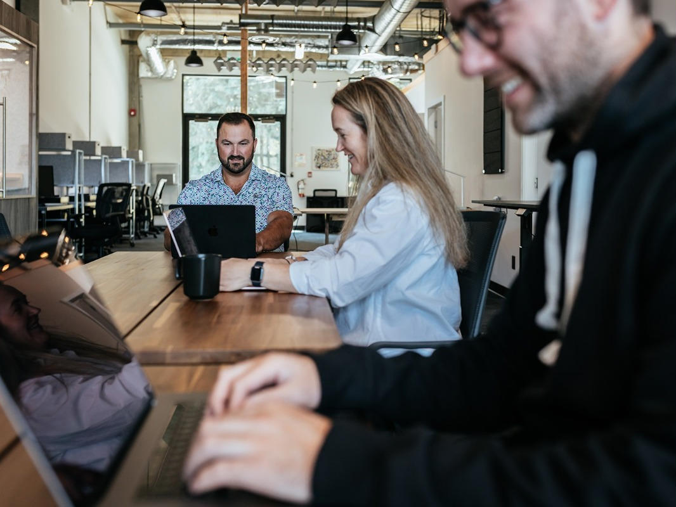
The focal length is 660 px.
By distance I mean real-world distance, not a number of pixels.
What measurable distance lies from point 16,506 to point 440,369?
2.00ft

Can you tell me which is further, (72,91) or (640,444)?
(72,91)

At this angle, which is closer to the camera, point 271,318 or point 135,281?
point 271,318

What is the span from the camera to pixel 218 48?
13.2 metres

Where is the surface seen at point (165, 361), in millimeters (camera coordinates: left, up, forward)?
(297, -187, 1146)

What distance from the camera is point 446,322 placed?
1.84 metres

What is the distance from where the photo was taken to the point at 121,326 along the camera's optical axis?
135cm

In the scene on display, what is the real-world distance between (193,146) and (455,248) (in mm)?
14713

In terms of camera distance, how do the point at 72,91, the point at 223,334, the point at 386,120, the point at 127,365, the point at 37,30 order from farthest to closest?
the point at 72,91, the point at 37,30, the point at 386,120, the point at 223,334, the point at 127,365

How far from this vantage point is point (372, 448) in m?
0.59

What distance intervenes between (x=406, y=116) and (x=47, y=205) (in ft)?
22.1

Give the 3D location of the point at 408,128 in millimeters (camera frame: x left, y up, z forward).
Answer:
(-204, 361, 1915)

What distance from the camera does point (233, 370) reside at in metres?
0.76

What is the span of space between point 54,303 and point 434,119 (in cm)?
1012

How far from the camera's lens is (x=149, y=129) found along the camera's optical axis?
51.3 ft

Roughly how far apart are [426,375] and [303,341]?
35 centimetres

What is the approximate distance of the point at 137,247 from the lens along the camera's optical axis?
11.1 m

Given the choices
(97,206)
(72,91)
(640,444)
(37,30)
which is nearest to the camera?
(640,444)

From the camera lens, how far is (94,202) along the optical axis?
34.9 ft

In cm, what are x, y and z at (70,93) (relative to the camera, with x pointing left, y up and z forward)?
(443, 265, 1098)

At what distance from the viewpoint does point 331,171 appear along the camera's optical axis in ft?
52.7

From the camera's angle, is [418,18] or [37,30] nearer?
[37,30]

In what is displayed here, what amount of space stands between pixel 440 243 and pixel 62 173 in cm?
865
